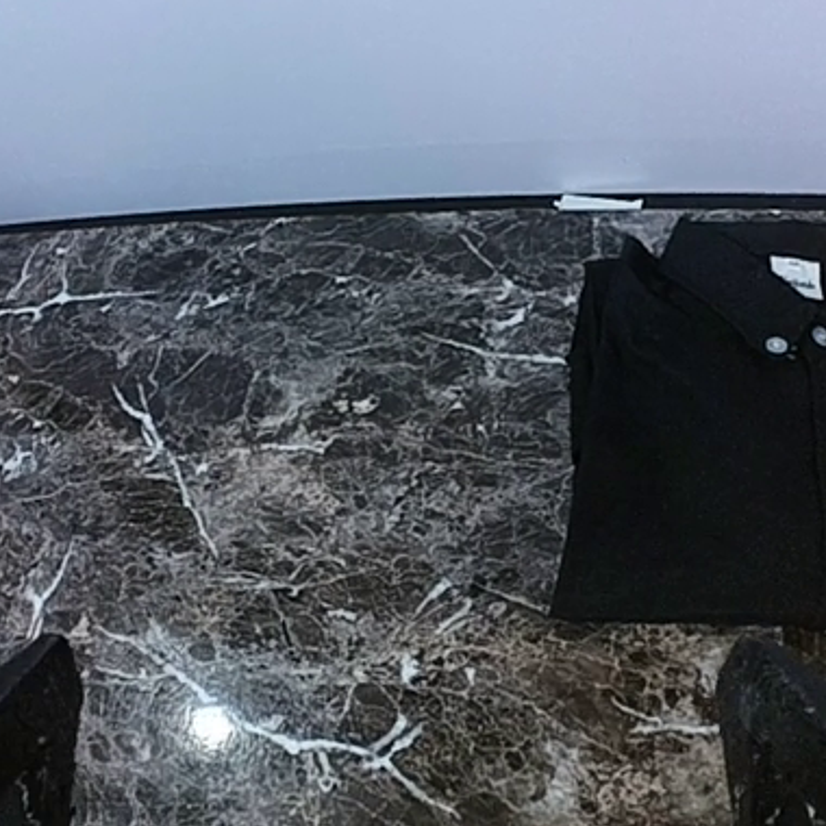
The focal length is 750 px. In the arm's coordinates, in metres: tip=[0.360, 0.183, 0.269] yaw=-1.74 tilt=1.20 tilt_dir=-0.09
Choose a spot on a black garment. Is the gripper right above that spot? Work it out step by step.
Black garment: at (796, 459)
Spot straight below the gripper: (524, 806)
Error right in the image: about 0.147 m
Error up in the image: about 0.134 m
Image right, in the arm's axes = (cos(yaw), sin(yaw)) = (cos(-1.74), sin(-1.74)) = (-0.168, -0.986)
Image up, in the arm's axes = (-sin(yaw), cos(yaw)) = (0.986, -0.168)
Move = error right * image right + error up * image up = 0.147 * (-0.168, -0.986) + 0.134 * (0.986, -0.168) = (0.107, -0.167) m
New position = tip + move = (0.360, 0.183) + (0.107, -0.167) = (0.467, 0.016) m
Distance to move = sqrt(0.107^2 + (-0.167)^2) = 0.198 m
Lined up (within 0.02 m)? 0.198 >= 0.02, so no
